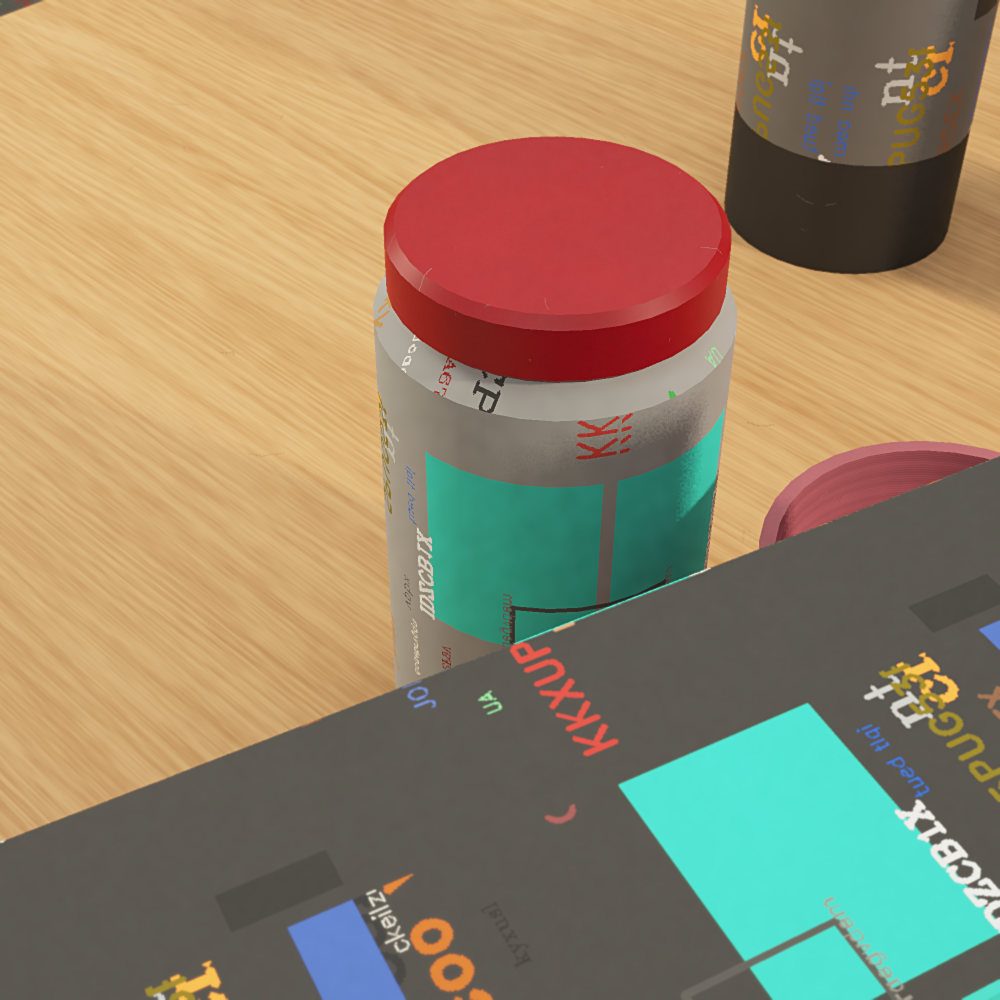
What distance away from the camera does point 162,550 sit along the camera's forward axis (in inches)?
16.84

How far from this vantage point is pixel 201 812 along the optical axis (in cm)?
16.7

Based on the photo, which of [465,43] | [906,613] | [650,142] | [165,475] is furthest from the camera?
[465,43]

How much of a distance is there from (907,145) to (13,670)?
0.994ft

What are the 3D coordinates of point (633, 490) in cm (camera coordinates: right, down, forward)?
(2.5, -0.2, 30.7)

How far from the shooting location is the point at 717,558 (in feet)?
1.398

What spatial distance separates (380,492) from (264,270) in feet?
0.382

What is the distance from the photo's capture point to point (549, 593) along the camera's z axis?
32.1 cm

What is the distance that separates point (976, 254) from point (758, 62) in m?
0.100

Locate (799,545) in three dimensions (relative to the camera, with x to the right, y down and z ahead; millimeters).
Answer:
(37, 6, 197)

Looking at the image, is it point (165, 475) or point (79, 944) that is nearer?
point (79, 944)

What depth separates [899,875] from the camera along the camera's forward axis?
0.161 meters

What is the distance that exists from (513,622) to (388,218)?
8.5 cm

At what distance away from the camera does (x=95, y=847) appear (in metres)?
0.164

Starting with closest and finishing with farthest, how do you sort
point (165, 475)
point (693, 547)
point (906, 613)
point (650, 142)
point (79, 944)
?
1. point (79, 944)
2. point (906, 613)
3. point (693, 547)
4. point (165, 475)
5. point (650, 142)

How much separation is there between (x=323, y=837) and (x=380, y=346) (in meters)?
0.159

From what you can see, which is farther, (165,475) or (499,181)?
(165,475)

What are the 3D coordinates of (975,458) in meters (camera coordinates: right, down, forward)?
(0.095, -0.008, 0.321)

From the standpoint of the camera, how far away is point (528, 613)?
12.82 inches

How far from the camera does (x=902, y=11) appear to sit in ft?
1.520

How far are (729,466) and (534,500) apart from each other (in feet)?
0.524

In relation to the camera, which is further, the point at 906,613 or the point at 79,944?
the point at 906,613

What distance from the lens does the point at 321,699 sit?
0.389 meters
